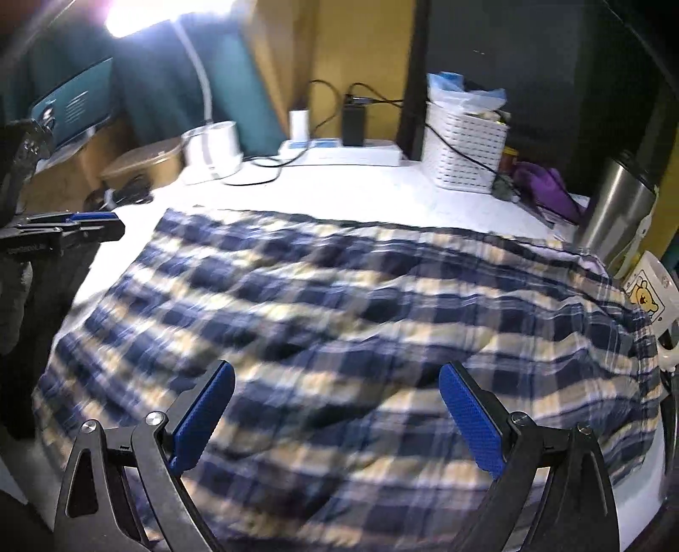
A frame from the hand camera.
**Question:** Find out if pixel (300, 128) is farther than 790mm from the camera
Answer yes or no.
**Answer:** No.

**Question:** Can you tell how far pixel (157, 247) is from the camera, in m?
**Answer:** The depth is 0.218m.

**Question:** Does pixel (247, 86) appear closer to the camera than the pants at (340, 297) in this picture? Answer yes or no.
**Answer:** No.

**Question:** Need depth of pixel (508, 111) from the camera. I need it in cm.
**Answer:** Looks like 22.8cm.

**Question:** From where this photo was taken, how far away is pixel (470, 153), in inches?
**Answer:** 11.0in.

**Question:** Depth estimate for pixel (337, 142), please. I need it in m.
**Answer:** Around 0.368m.

